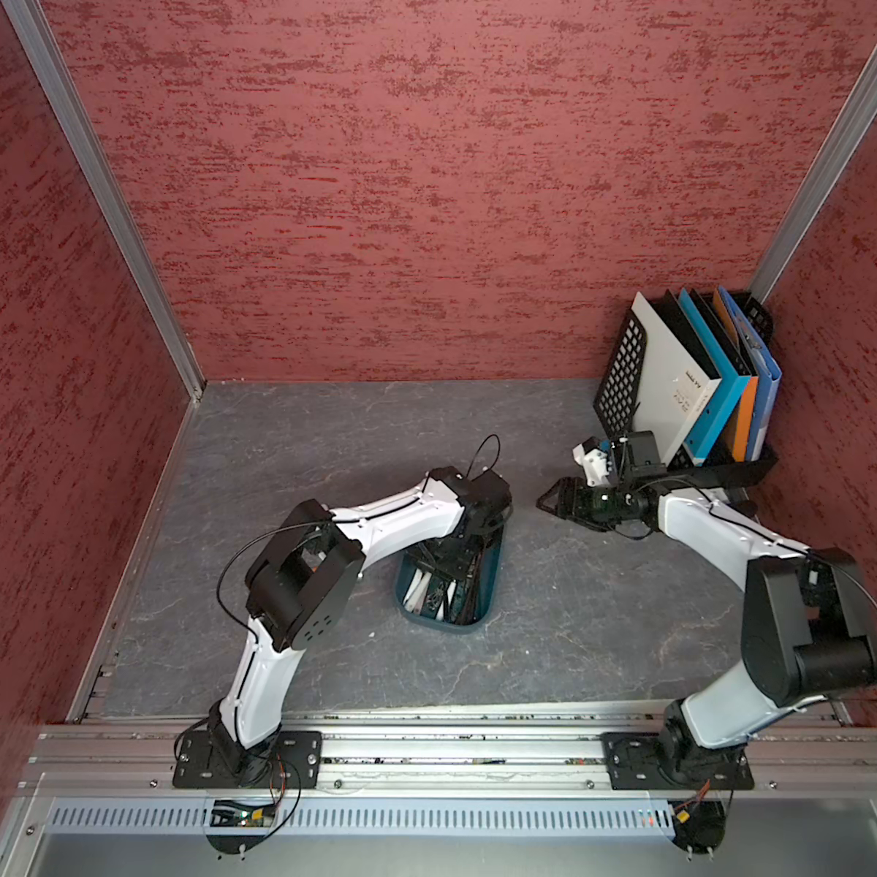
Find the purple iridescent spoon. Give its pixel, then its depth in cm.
(486, 536), 93.6 cm
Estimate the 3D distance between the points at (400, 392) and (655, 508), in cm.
68.0
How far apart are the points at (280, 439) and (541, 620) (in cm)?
63.6
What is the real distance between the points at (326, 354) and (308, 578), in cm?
74.4
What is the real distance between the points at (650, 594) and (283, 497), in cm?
69.6
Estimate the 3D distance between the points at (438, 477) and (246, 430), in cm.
62.3
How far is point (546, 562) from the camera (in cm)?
95.6
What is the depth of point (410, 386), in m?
1.24
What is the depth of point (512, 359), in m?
1.21
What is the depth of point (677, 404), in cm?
89.1
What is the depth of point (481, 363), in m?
1.22
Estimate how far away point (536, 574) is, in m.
0.94
